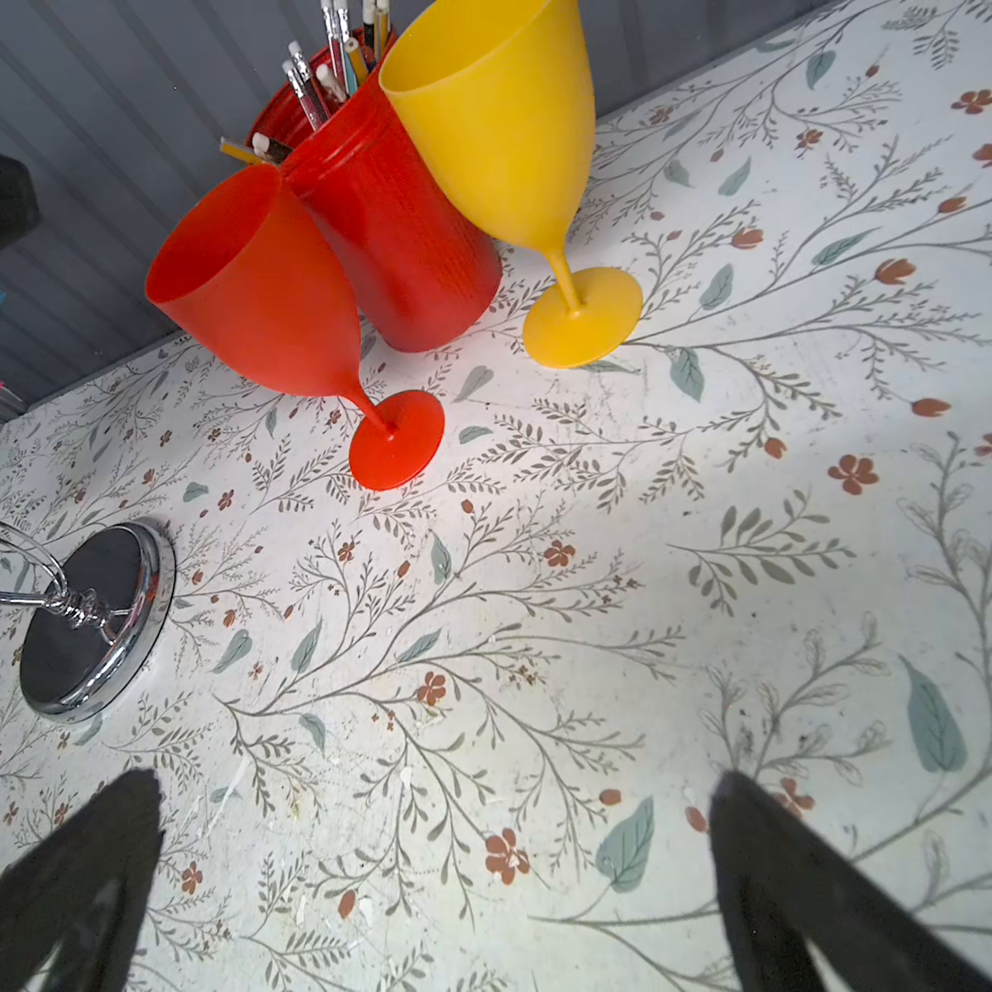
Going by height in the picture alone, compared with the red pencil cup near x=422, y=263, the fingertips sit lower.
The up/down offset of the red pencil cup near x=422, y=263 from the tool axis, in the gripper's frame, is 5 centimetres up.
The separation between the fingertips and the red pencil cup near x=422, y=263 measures 32 centimetres.
